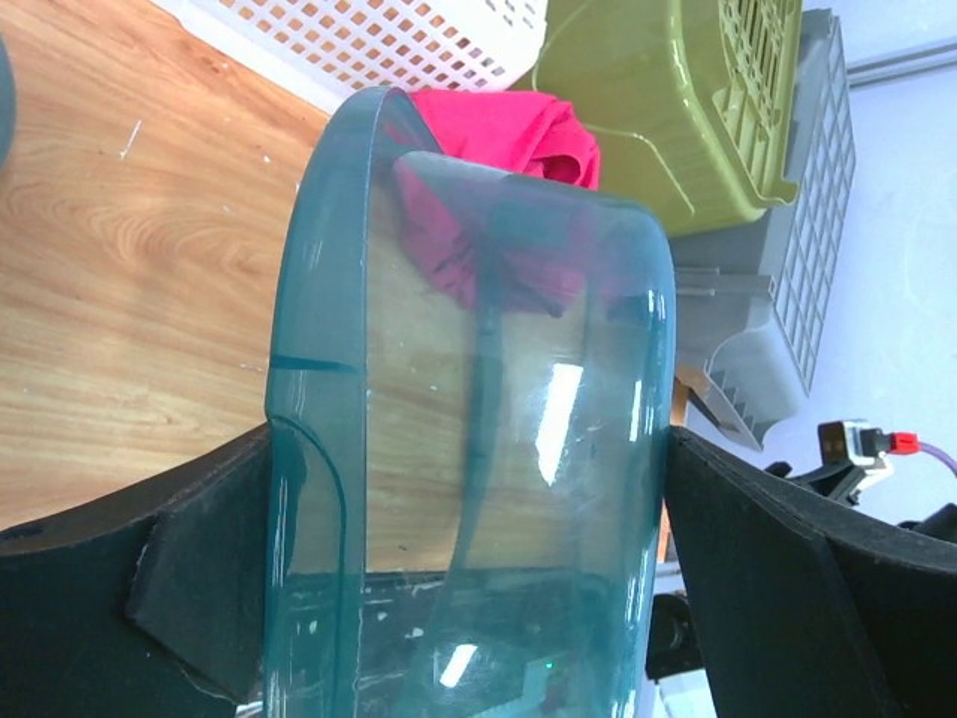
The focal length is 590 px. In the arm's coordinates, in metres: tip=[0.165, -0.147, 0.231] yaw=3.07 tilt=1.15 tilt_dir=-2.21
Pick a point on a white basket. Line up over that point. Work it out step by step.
White basket: pixel (323, 51)
Spot straight below the gripper: (484, 436)
Gap right in the image ~ 0.071 m, after correcting for the viewing angle (in raw pixels, the point is left of the landing spot)
Gap up in the image ~ 0.195 m
Image right, in the arm's axes = (cos(yaw), sin(yaw)) = (cos(3.07), sin(3.07)) = (-0.997, 0.072)
Image up, in the arm's axes = (-sin(yaw), cos(yaw)) = (-0.072, -0.997)
Move = gap right * image right + gap up * image up = 0.071 * (-0.997, 0.072) + 0.195 * (-0.072, -0.997) = (-0.085, -0.189) m
New position = tip + move = (0.165, -0.147) + (-0.085, -0.189) = (0.080, -0.336) m
Distance to move = sqrt((-0.085)**2 + (-0.189)**2) = 0.207 m
Lined up already (within 0.02 m)? 0.207 >= 0.02, so no
